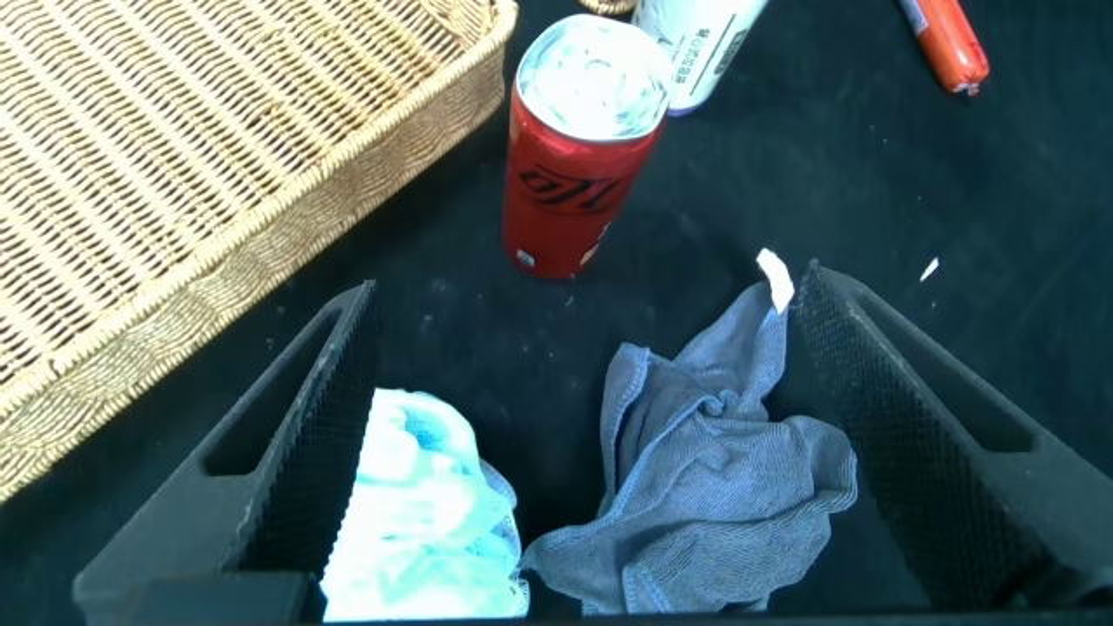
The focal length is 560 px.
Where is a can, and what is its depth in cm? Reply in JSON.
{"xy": [576, 148], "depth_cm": 19.3}
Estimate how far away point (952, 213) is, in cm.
37.2
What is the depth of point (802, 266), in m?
0.346
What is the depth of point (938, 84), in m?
0.398
